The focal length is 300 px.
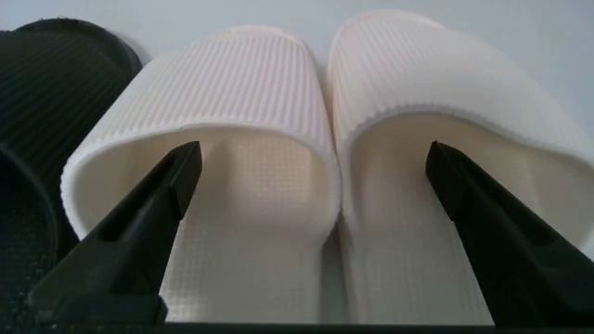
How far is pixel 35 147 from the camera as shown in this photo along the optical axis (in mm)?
113

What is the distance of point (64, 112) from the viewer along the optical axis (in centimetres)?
13.2

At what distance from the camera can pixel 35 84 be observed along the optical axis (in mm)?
133

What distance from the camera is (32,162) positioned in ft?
0.36

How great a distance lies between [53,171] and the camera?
11.3cm

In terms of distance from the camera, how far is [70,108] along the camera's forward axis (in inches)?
5.34

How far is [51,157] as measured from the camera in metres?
0.12

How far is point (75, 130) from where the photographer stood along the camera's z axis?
0.13 metres

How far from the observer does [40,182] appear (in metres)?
0.11
